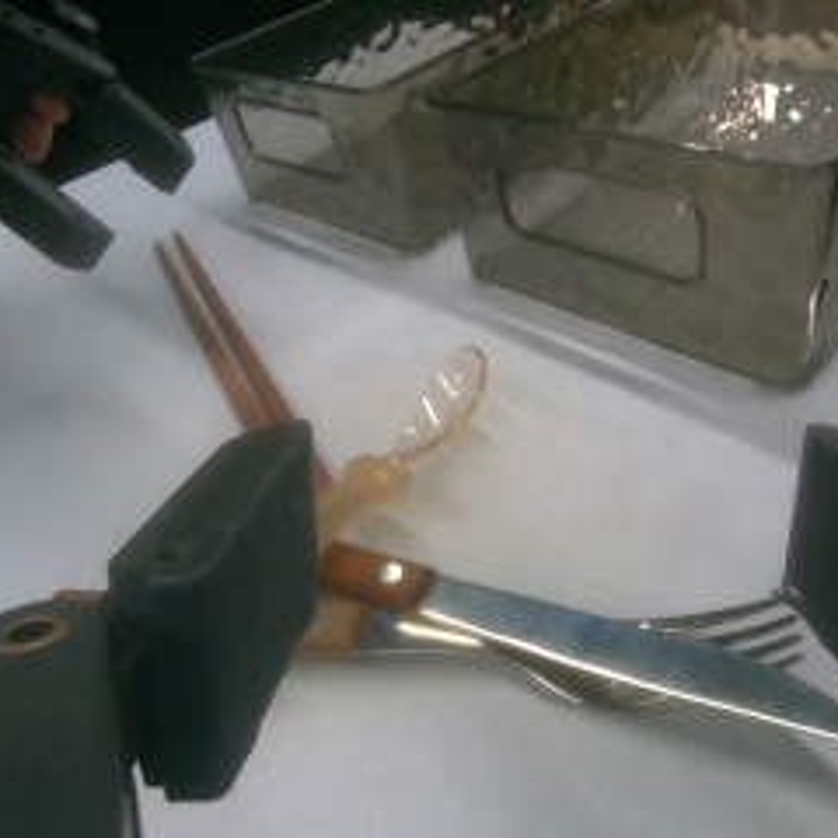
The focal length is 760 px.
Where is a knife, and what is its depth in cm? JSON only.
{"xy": [672, 665], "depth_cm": 17.2}
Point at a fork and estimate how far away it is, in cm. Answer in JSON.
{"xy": [354, 630], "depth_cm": 19.1}
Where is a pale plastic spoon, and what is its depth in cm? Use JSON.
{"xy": [375, 473], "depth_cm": 21.7}
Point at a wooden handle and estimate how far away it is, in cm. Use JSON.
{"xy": [368, 577], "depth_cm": 20.0}
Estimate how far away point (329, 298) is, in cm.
33.5
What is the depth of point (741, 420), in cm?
23.7
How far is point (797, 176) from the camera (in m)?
0.194
